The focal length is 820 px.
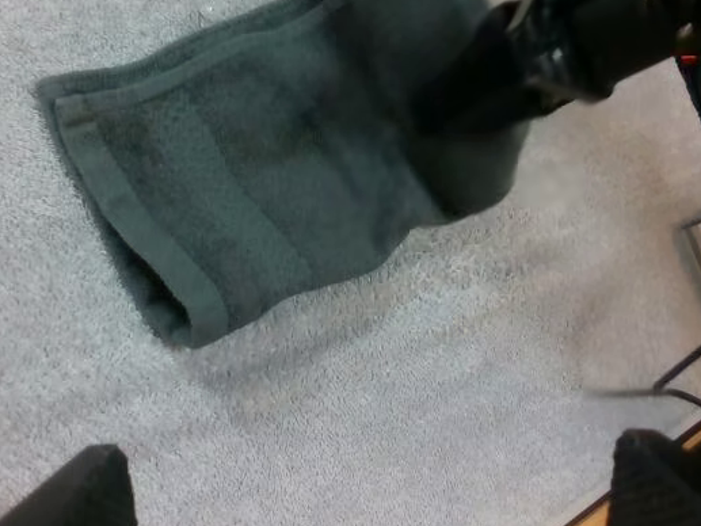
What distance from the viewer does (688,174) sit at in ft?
2.08

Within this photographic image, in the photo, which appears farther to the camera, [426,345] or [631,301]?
[631,301]

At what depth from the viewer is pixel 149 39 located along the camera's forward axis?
16.48 inches

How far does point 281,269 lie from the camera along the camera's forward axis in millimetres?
418

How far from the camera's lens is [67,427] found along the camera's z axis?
34.7 cm

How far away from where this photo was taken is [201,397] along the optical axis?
381mm

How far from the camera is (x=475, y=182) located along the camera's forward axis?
448 mm

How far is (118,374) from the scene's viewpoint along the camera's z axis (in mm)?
365

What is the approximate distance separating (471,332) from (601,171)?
179mm

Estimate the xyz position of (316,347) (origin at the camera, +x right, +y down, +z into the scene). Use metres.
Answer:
(-0.017, 0.043, 0.420)

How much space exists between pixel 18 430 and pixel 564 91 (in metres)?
0.27

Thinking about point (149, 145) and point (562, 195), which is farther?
point (562, 195)

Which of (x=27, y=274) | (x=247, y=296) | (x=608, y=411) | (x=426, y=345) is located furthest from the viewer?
(x=608, y=411)

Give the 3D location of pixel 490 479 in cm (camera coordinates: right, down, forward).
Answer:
(7.7, 12.0, 45.6)

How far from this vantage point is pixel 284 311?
416 mm

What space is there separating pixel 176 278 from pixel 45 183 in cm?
7.1

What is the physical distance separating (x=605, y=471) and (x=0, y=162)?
378 millimetres

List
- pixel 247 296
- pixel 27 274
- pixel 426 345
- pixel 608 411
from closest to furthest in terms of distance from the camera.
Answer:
1. pixel 27 274
2. pixel 247 296
3. pixel 426 345
4. pixel 608 411

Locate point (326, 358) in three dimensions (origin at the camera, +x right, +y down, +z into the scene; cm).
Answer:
(-1.2, 4.9, 42.1)

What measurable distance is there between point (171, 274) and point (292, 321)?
0.07m

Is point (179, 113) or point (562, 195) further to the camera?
point (562, 195)

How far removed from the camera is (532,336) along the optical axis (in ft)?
1.64

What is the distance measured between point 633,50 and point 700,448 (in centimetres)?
33.0
